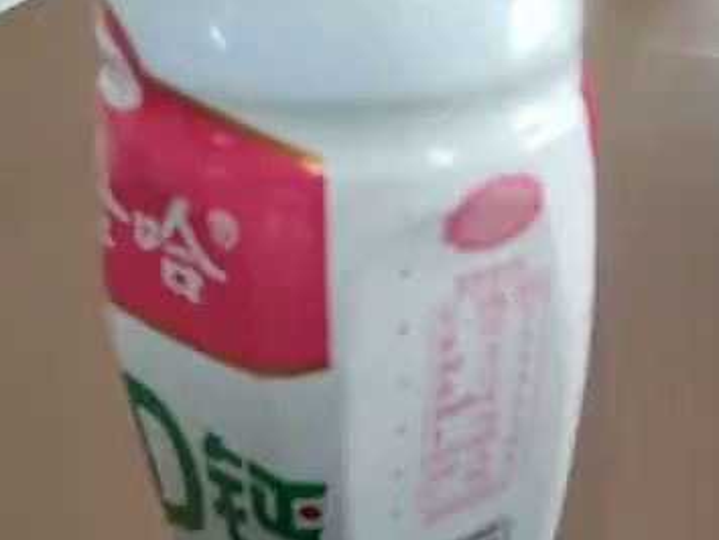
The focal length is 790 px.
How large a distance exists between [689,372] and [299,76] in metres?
0.236

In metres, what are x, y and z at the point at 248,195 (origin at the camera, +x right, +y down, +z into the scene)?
(-0.009, -0.006, 0.066)

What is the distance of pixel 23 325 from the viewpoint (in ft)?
0.981

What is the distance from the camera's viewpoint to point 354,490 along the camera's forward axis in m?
0.079

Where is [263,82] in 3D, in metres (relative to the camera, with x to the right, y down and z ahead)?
(-0.007, -0.015, 0.064)

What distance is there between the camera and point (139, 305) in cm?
7.9

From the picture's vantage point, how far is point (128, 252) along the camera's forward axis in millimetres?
76

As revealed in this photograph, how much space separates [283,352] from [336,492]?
1.8cm

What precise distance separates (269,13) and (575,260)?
3.8cm

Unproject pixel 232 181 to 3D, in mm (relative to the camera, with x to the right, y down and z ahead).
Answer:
(-10, -7, 66)

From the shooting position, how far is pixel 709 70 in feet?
1.579

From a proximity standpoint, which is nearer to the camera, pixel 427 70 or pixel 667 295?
pixel 427 70

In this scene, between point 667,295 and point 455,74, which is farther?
point 667,295

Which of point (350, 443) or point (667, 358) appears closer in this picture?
point (350, 443)

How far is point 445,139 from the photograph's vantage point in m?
0.066

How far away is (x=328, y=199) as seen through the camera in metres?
0.065

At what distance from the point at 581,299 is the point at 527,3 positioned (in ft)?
0.103

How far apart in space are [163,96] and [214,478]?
40 mm

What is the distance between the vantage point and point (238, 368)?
0.074 meters

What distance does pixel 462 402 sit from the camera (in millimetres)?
78

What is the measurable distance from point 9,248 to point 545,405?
30.8 cm

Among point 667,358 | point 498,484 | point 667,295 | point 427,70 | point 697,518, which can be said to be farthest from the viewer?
point 667,295

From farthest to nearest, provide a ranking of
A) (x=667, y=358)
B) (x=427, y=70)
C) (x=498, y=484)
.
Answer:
1. (x=667, y=358)
2. (x=498, y=484)
3. (x=427, y=70)
